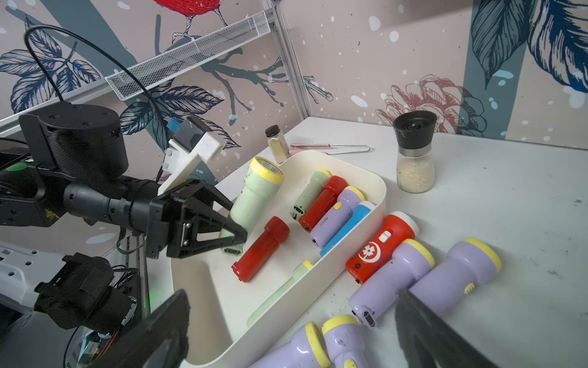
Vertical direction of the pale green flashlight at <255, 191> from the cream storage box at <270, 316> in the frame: up
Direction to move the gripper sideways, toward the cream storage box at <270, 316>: left.
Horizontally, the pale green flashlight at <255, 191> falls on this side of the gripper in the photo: left
